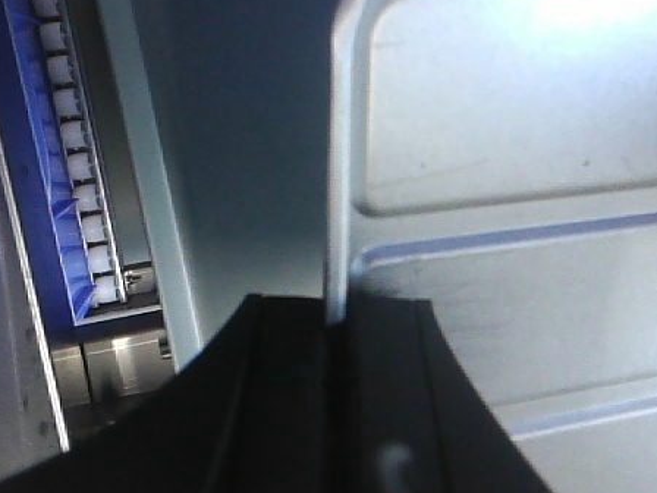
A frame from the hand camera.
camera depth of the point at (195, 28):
25.9 cm
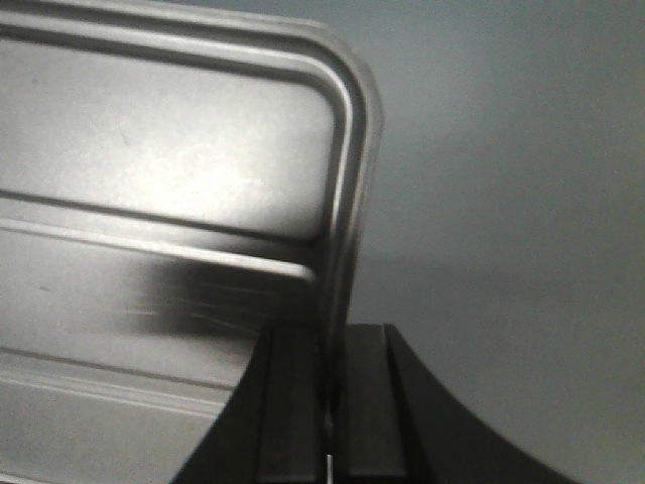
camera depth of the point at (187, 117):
11.9 cm
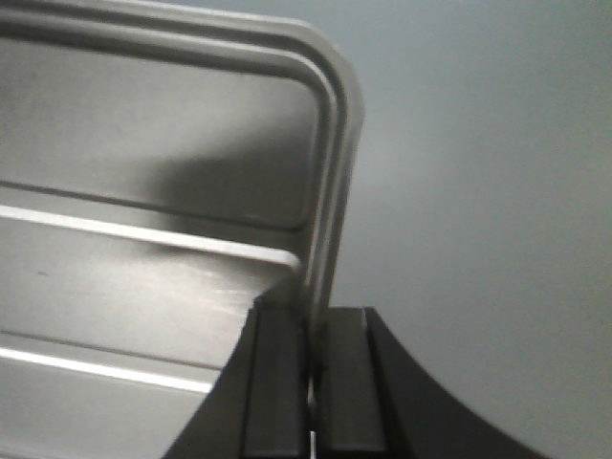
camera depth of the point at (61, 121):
13.0 cm
